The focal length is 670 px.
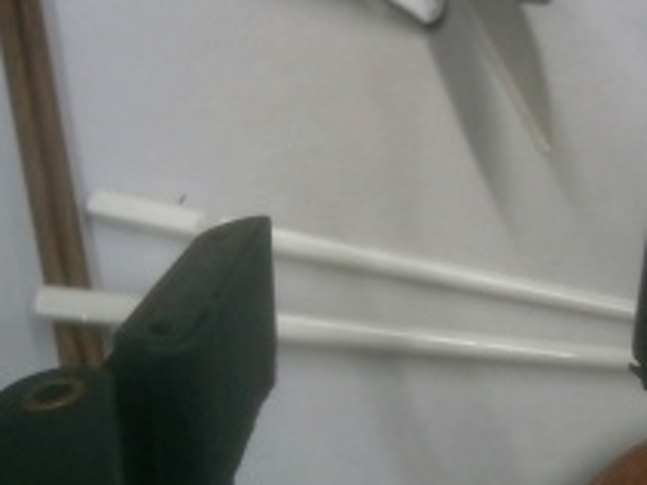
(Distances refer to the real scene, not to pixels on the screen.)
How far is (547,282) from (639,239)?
0.108ft

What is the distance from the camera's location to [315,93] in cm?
19.9

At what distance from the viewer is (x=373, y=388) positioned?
0.570 feet

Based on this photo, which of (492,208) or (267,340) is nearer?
(267,340)

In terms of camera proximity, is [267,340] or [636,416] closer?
[267,340]

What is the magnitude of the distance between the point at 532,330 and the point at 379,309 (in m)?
0.043

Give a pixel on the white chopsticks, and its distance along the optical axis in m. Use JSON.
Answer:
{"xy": [437, 343], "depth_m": 0.178}

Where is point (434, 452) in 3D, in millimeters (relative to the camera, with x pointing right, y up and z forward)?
(29, -54, 170)

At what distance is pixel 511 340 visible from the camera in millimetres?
179

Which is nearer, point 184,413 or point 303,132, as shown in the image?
point 184,413

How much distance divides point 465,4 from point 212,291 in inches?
5.67

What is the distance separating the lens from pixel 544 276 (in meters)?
0.185

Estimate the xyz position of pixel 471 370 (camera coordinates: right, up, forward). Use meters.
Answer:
(0.040, -0.034, 0.176)

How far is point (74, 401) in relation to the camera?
6.7 cm

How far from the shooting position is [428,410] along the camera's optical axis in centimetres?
17.3

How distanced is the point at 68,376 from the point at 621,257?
0.534 feet

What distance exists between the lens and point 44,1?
20.3 centimetres

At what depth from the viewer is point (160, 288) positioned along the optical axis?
0.081 meters
